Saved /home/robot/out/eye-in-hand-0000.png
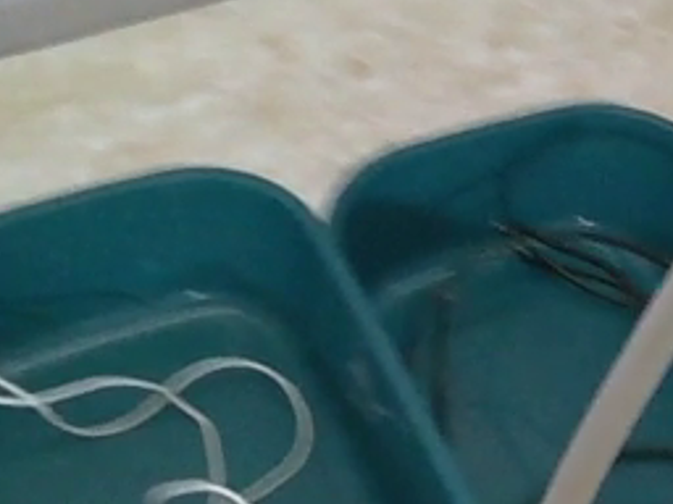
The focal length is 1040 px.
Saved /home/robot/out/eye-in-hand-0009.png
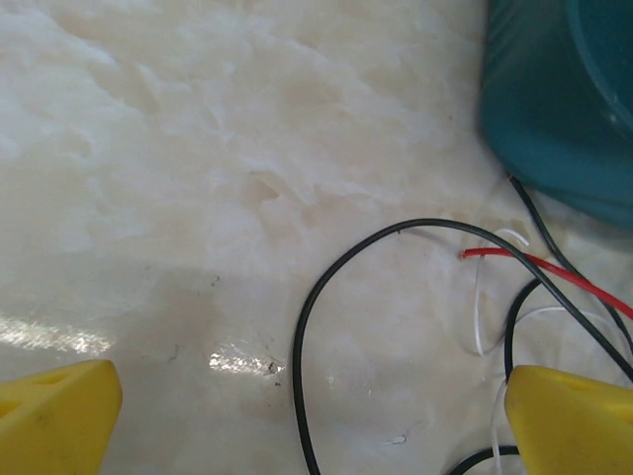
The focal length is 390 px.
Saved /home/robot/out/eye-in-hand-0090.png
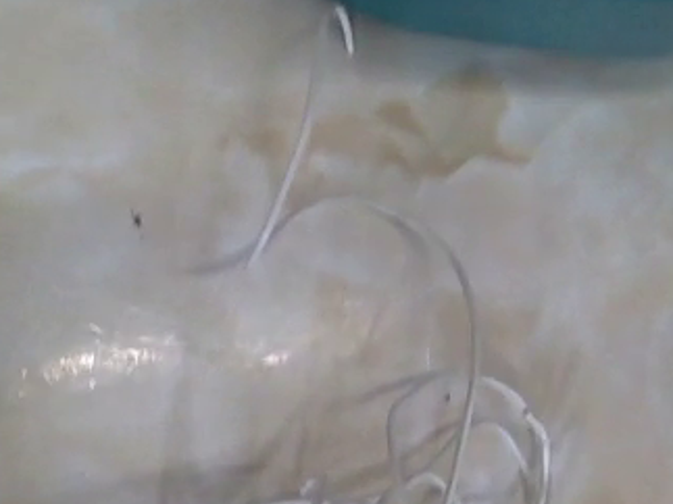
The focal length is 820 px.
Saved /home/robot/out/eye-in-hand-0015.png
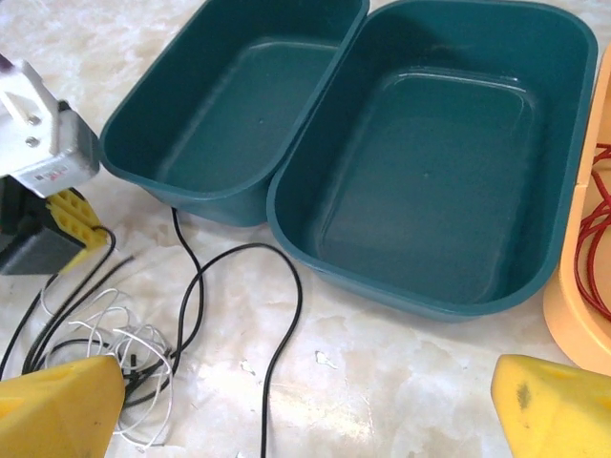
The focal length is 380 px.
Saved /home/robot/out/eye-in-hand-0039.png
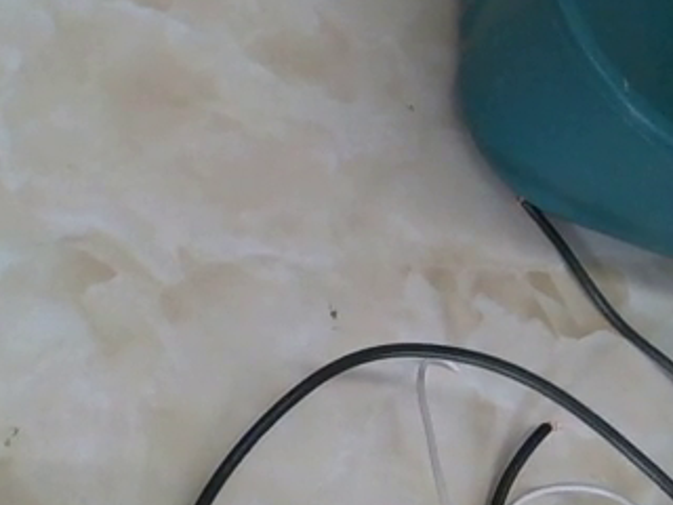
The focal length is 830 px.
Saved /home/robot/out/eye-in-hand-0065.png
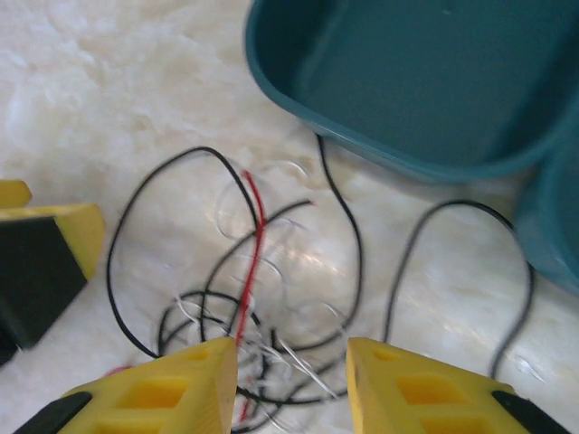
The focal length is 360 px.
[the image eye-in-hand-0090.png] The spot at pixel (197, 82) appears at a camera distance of 18.6 cm.
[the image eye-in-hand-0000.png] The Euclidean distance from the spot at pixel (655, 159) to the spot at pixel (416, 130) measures 12.9 cm.
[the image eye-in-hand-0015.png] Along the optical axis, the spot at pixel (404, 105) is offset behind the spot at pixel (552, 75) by 5.2 cm.
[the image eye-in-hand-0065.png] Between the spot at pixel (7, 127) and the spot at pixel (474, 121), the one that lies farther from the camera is the spot at pixel (7, 127).
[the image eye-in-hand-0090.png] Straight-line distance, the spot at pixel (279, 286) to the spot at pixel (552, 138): 9.1 cm.
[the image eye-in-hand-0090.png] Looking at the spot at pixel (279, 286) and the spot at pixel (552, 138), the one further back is the spot at pixel (552, 138).
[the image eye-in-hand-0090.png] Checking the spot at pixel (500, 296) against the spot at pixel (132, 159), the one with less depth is the spot at pixel (132, 159).
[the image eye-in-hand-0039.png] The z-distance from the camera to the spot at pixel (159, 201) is 20.3 cm.
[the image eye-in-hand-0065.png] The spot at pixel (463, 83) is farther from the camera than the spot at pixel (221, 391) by 14.4 cm.
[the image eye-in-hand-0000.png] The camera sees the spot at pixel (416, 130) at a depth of 50.4 cm.
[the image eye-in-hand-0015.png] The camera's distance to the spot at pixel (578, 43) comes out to 25.1 cm.
